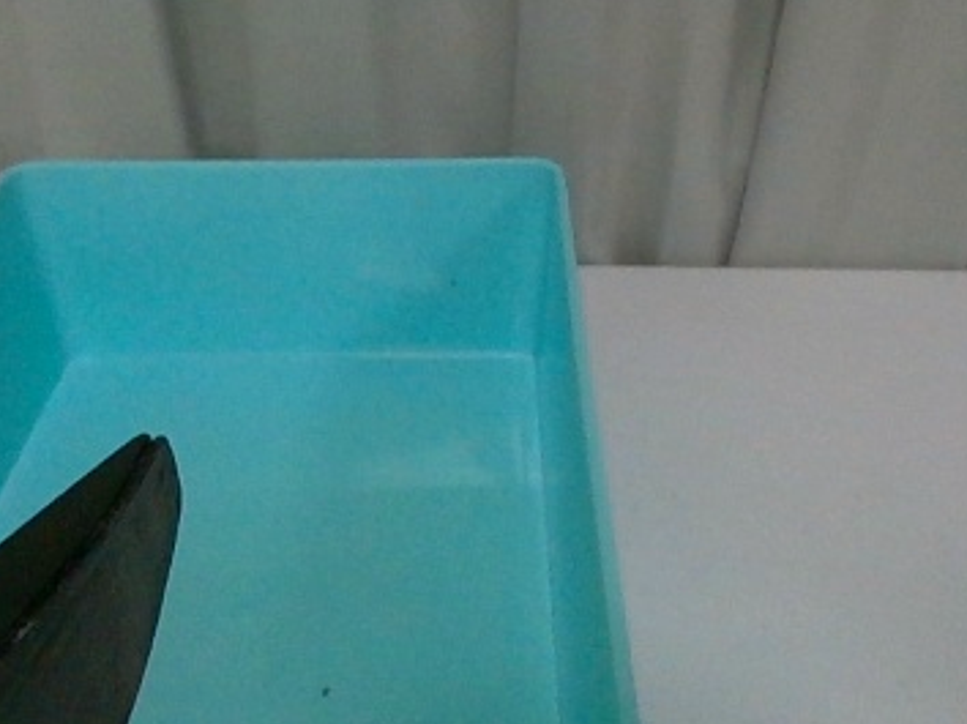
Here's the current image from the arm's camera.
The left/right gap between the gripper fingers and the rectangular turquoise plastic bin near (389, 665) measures 0.048 metres left.
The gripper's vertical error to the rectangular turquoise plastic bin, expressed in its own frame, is 0.254 metres down.
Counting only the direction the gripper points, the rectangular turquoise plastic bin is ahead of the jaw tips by 0.171 metres.
